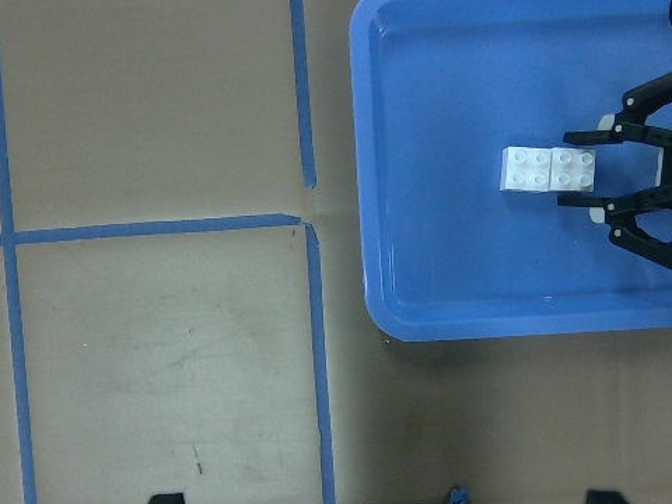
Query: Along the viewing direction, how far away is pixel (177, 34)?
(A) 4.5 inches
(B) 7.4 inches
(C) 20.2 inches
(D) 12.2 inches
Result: C
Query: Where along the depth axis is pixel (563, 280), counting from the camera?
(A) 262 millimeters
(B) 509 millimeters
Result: B
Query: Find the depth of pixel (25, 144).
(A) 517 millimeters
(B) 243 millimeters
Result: A
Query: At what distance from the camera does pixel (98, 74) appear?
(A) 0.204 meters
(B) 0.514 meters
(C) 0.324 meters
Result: B
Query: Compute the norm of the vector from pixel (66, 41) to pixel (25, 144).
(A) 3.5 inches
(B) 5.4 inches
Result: A
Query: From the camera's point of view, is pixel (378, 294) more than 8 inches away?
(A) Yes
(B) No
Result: A
